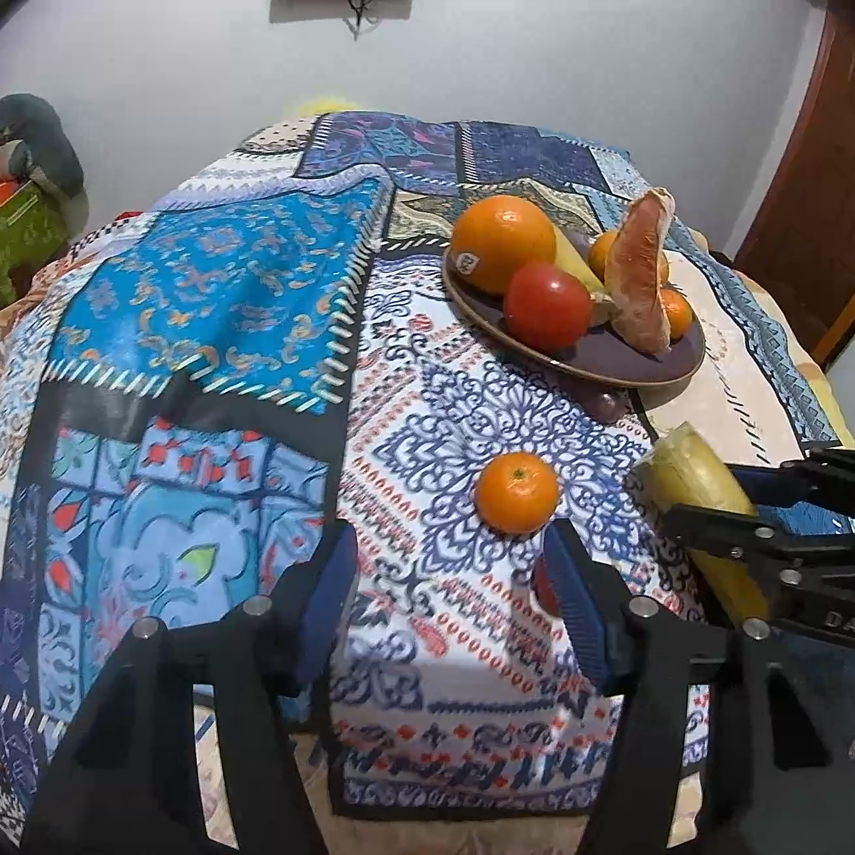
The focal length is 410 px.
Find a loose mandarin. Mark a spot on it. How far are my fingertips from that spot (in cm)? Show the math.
Where the fingertips would meet: pixel (452, 529), depth ≈ 13.1 cm
Loose mandarin: pixel (517, 492), depth ≈ 15.4 cm
Forward = object depth − fingertip depth = 15.4 − 13.1 = 2.3 cm
Right of the fingertips ≈ 2.5 cm
Down from the fingertips ≈ -0.8 cm
Distance = √(forward² + right² + down²) = √(2.3² + 2.5² + (-0.8)²) = 3.5 cm
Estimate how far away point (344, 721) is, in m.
0.10
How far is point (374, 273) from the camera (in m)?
0.26
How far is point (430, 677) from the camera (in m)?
0.11
